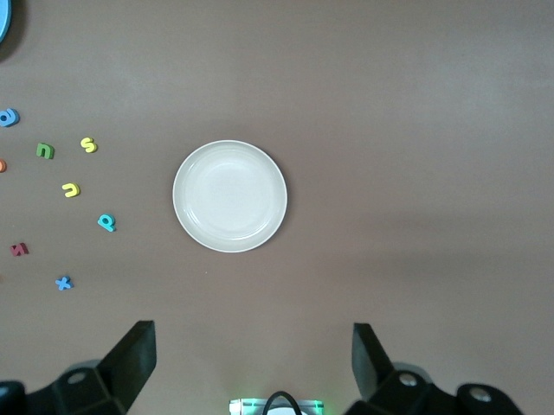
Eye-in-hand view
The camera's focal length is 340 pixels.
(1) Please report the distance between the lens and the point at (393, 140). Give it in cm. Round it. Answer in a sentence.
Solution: From the lens, the point at (393, 140) is about 58 centimetres away.
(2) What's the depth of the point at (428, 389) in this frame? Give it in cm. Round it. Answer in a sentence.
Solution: From the viewpoint of this photo, the point at (428, 389) is 10 centimetres away.
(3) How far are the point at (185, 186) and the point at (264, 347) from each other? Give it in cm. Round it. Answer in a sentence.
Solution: A straight line from the point at (185, 186) to the point at (264, 347) would be 36 centimetres long.
